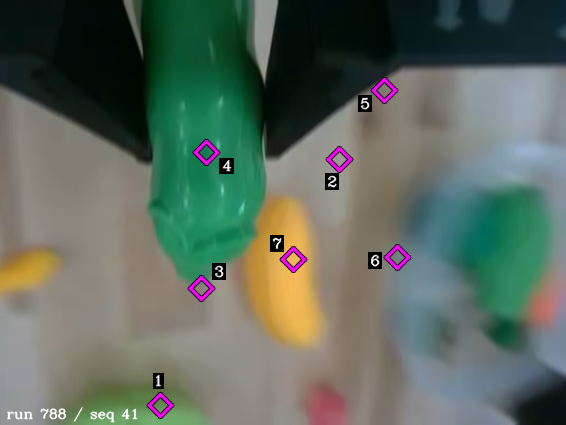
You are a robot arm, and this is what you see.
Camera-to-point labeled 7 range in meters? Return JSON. {"estimate_m": 0.198}
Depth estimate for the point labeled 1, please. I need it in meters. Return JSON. {"estimate_m": 0.196}
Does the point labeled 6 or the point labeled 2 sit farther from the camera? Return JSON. {"estimate": "point labeled 6"}
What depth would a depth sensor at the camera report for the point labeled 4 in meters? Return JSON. {"estimate_m": 0.082}
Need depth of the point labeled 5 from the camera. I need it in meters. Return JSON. {"estimate_m": 0.233}
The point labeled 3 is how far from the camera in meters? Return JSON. {"estimate_m": 0.209}
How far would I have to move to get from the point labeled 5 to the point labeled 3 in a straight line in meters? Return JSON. {"estimate_m": 0.158}
